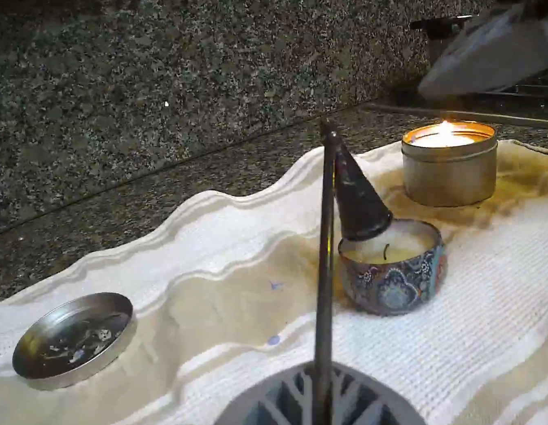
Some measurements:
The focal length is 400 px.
**I'm trying to figure out if the tin candle at <450, 170> or pixel <318, 417> is closer to the camera. Which? Format: JSON**
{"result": "pixel <318, 417>"}

**Is it the patterned candle at <390, 272> or pixel <205, 20> that's closer to the camera? Format: JSON**
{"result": "patterned candle at <390, 272>"}

**So is pixel <533, 198> further from the camera than 0.46 meters, would you say? Format: JSON**
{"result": false}

